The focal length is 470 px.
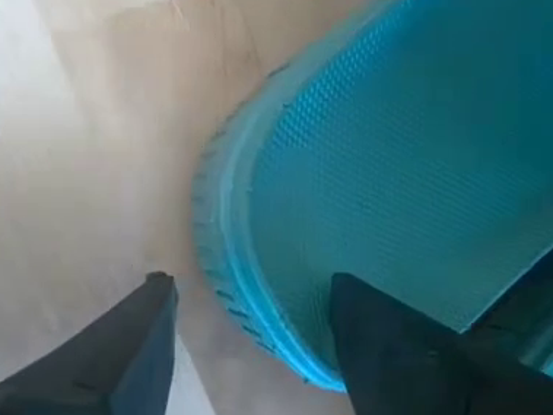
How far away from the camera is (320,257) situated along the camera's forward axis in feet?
0.38

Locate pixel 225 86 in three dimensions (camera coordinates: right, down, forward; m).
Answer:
(-0.013, -0.030, 0.117)

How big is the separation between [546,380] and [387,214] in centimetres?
6.7

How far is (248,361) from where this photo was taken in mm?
121

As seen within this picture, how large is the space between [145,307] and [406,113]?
0.285ft

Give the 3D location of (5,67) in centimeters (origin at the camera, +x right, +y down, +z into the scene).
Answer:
(-5.7, -2.9, 9.3)

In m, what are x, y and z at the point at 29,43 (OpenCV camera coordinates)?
(-0.052, -0.035, 0.095)

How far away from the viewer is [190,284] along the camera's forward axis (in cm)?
11.3

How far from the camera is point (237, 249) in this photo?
98mm

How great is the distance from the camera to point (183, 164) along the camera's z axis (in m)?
0.11

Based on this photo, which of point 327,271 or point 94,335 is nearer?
point 94,335

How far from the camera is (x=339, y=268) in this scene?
0.12 metres

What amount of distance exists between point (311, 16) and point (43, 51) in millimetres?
70

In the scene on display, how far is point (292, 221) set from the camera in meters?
0.11

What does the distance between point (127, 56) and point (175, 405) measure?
0.08 m

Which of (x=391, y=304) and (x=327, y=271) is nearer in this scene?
(x=391, y=304)

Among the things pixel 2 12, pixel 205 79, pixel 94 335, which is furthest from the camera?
pixel 205 79

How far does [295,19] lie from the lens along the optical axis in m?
0.13

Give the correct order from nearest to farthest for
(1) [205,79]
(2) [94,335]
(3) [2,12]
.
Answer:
(2) [94,335]
(3) [2,12]
(1) [205,79]

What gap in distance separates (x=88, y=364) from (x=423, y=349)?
47mm

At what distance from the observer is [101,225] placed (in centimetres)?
10.3

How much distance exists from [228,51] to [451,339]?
82 mm

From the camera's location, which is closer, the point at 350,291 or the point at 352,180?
the point at 350,291
